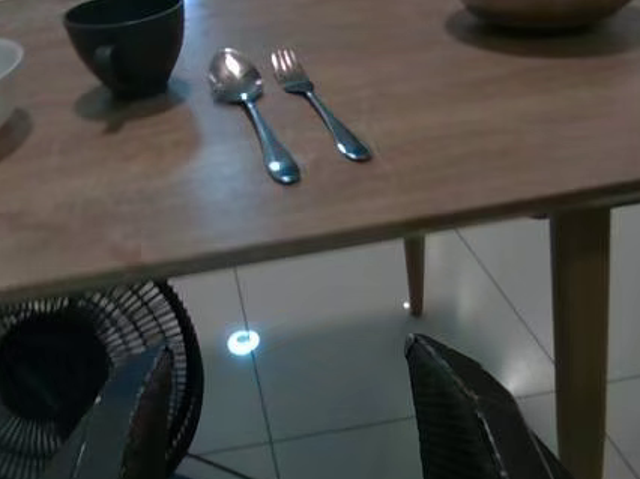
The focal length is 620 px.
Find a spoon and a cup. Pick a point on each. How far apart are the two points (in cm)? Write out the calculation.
Spoon: pixel (232, 74), depth ≈ 48.4 cm
Cup: pixel (125, 36), depth ≈ 45.4 cm
Offset across the image ≈ 8.0 cm
Depth offset = 48.4 − 45.4 = 3.0 cm
Total distance = √(offset across the image² + depth offset²) = √(8.0² + 3.0²) = 8.5 cm
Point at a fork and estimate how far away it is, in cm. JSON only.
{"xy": [289, 71], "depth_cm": 51.4}
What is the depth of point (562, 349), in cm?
54.2
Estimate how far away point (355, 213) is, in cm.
35.7
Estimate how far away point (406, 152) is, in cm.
40.7
